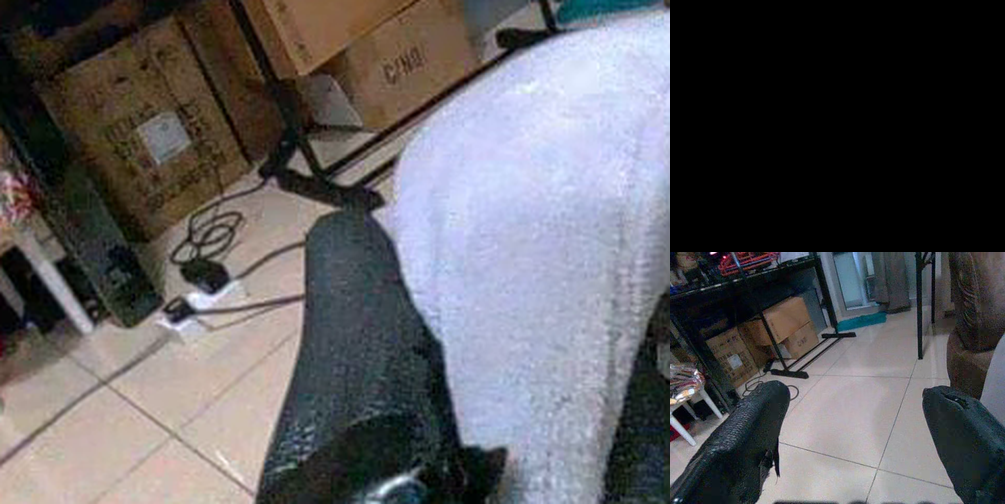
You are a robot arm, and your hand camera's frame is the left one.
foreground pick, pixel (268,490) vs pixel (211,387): pixel (268,490)
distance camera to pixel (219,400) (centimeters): 116.3
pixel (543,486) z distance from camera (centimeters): 5.8
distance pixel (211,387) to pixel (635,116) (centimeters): 115.7
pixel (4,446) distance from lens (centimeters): 131.0
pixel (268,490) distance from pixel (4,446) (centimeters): 135.9
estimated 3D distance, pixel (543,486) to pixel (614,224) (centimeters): 2.0
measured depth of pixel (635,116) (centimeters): 7.2
